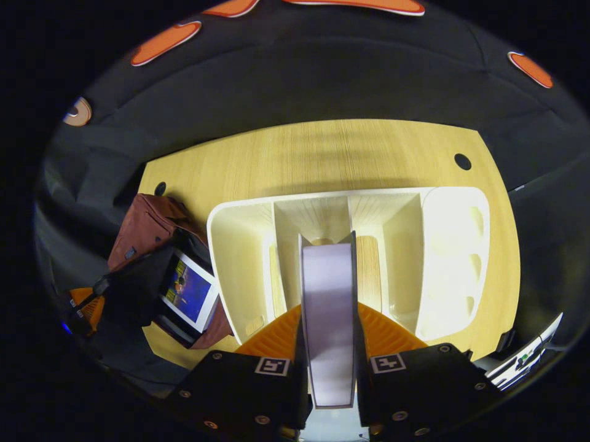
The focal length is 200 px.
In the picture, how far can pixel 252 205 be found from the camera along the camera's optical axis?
22.5 centimetres

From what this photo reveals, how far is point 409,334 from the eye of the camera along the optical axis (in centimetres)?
8.0

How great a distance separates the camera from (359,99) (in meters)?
0.315

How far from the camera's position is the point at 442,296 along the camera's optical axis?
165 millimetres

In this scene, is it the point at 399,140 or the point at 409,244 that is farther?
the point at 399,140

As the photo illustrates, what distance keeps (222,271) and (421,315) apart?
10.28 inches

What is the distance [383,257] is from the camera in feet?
1.077

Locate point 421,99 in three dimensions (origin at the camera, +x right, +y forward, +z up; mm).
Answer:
(252, 271, 298)

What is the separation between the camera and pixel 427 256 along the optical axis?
171 millimetres

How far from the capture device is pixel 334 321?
4.47 inches

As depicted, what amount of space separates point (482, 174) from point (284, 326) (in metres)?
0.555

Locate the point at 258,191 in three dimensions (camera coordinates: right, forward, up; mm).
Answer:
(-82, 425, 73)

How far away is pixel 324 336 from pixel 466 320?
215 millimetres

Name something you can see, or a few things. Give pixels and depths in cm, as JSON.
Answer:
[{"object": "cream bookshelf", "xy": [456, 258], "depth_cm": 16.7}]

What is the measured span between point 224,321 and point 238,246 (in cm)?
22.4

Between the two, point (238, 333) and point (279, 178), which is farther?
point (279, 178)

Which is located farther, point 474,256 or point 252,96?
point 252,96

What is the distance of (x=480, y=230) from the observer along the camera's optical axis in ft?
0.498
